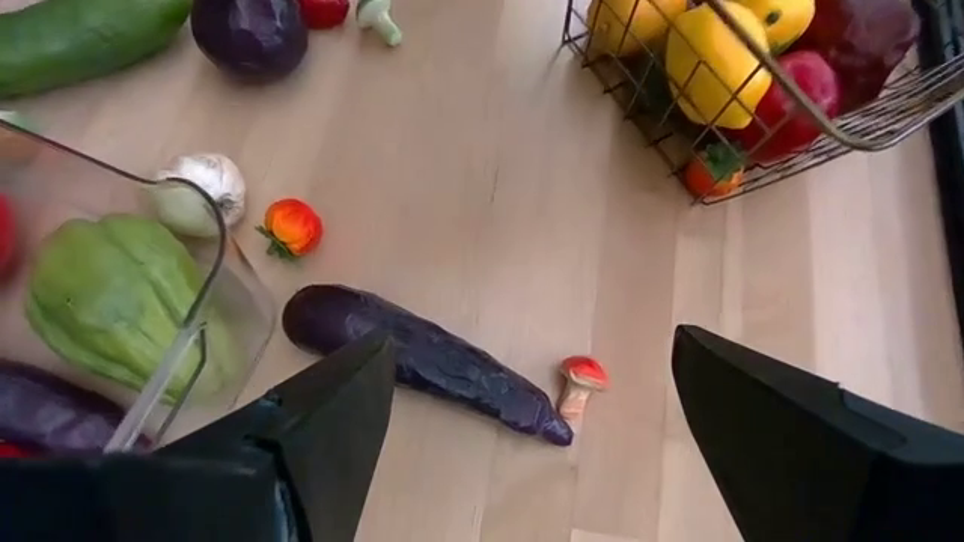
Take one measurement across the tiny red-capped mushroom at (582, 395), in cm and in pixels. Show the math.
True size ~ 4.1 cm
Endpoints: (580, 427), (585, 356)
Apparent size = sqrt((585 - 580)**2 + (427 - 356)**2) = 71 px
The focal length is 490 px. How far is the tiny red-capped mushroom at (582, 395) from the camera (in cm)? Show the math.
Depth = focal length * true size / apparent size = 490 * 4.1 / 71 = 28.3 cm
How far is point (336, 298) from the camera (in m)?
0.25
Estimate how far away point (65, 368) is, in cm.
25.8
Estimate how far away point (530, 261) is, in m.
0.31
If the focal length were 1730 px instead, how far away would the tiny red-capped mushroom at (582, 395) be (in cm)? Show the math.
Depth = focal length * true size / apparent size = 1730 * 4.1 / 71 = 99.9 cm
